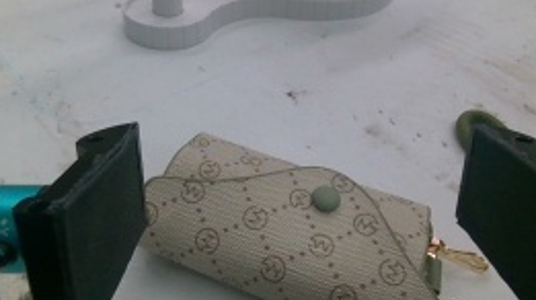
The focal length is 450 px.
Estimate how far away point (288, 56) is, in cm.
29.1
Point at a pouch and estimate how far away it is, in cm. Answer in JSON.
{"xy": [294, 243], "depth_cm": 15.1}
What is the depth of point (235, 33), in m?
0.31
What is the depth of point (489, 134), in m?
0.10
